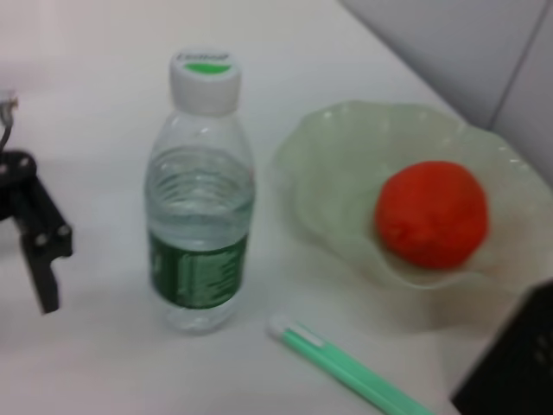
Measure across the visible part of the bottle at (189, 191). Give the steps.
Physical span ≈ 5.7 cm
Edge pixels: (145, 191), (254, 191)
Apparent span = 254 − 145 = 109 px
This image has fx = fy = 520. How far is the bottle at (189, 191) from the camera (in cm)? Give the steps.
Distance from the camera = focal length × physical span ÷ apparent span = 520 × 5.7 ÷ 109 = 27.2 cm
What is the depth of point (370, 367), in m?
0.337
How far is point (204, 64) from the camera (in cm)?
23.8
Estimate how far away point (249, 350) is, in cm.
33.1
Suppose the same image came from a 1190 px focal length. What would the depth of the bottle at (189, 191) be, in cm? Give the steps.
Distance from the camera = focal length × physical span ÷ apparent span = 1190 × 5.7 ÷ 109 = 62.2 cm
